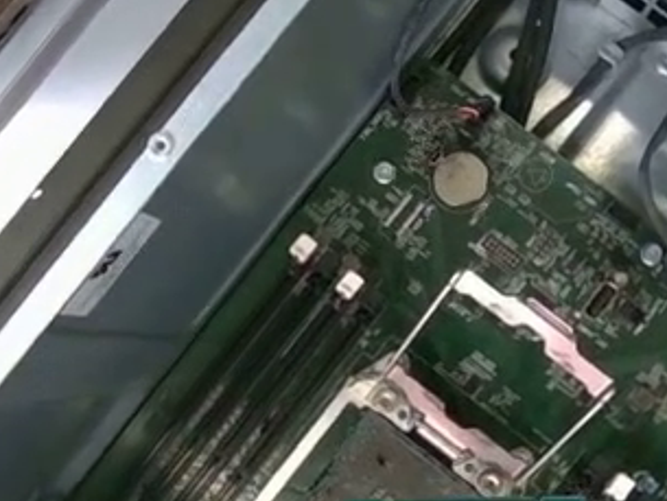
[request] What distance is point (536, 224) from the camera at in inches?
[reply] Around 12.2 in.
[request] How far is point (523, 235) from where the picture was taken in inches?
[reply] Around 12.2 in.
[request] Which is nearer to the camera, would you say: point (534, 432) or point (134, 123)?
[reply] Point (134, 123) is nearer.
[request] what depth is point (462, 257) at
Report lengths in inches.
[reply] Looks like 12.3 in.
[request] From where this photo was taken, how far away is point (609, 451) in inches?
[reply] Point (609, 451) sits about 11.7 in away.
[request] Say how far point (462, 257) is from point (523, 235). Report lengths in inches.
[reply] Best guess: 0.9 in.
